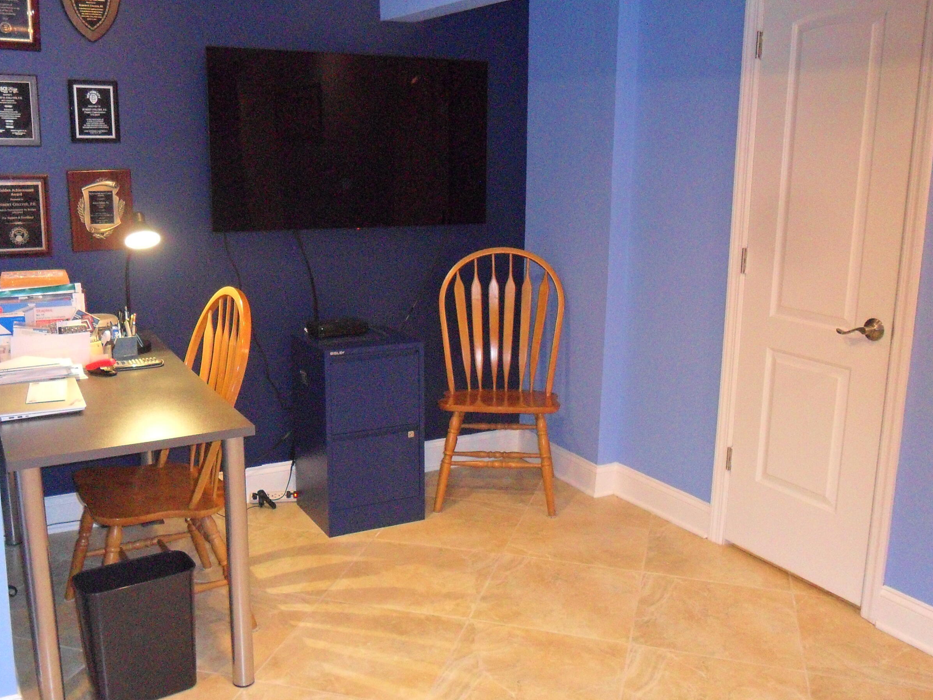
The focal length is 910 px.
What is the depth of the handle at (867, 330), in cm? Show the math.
Endpoints: (837, 328), (882, 337)
True size ≈ 14.6 cm
Size in pixels = sqrt((882 - 837)^2 + (337 - 328)^2) = 46 px
Distance = focal length * true size / size in pixels = 910 * 14.6 / 46 = 288.8 cm
